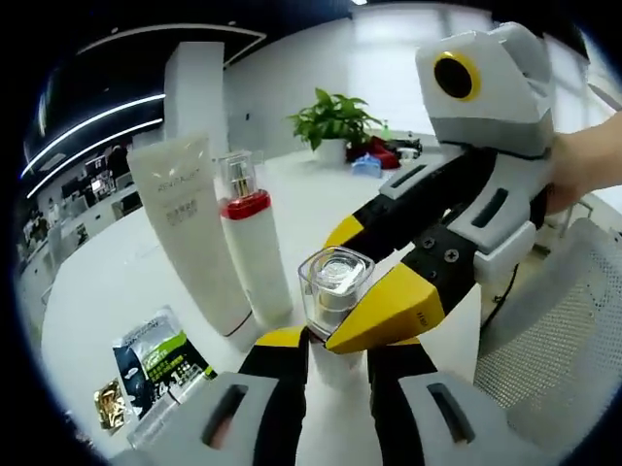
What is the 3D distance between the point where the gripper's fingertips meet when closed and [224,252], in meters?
0.087

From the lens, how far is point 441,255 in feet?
0.228

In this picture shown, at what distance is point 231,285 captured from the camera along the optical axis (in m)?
0.147

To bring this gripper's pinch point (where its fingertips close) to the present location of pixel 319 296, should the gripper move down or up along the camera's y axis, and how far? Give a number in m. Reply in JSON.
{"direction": "up", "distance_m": 0.026}

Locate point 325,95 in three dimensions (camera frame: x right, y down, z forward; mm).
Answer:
(-28, -666, 787)

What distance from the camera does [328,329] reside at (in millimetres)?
95

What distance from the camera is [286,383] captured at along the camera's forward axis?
6.2cm

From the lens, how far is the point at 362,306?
0.257 ft

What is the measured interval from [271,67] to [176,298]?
3.129 metres

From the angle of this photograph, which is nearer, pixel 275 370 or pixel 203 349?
pixel 275 370

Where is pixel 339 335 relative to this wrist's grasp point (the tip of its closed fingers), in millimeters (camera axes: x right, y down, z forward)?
(6, -11, -47)

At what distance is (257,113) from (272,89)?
17.29 inches

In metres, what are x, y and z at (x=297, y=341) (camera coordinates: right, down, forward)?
(-0.016, 0.050, 0.091)

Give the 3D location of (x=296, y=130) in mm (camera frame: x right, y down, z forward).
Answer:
(-158, -501, 848)

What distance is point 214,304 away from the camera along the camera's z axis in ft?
0.436

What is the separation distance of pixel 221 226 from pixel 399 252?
0.824 feet

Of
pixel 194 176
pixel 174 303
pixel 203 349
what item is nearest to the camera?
pixel 194 176

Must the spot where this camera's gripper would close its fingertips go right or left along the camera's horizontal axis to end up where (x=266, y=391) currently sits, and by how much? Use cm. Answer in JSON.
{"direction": "left", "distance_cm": 1.9}

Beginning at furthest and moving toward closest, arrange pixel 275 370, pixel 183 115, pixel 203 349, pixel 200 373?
pixel 183 115 → pixel 203 349 → pixel 200 373 → pixel 275 370

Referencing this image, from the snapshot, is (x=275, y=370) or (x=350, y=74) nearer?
(x=275, y=370)

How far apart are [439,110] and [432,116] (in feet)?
0.033

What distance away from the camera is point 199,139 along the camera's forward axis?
10.1 centimetres

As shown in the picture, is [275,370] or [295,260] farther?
[295,260]

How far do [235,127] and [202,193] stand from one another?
11.498ft

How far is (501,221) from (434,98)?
3.21 inches

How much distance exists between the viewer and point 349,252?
0.098 m

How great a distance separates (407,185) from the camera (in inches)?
4.27
